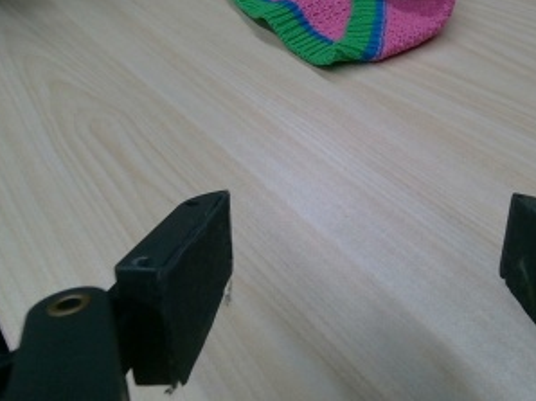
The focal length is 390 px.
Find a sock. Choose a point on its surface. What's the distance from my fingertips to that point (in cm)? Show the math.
Where the fingertips would meet: at (359, 215), depth ≈ 11.2 cm
Sock: at (362, 17), depth ≈ 23.0 cm
Forward = object depth - fingertip depth = 23.0 - 11.2 = 11.8 cm
Right of the fingertips ≈ 1.2 cm
Down from the fingertips ≈ -10.8 cm
Distance = sqrt(forward^2 + right^2 + down^2) = sqrt(11.8^2 + 1.2^2 + (-10.8)^2) = 16.0 cm
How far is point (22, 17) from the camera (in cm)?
28.0
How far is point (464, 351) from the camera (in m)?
0.124
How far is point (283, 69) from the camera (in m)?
0.220
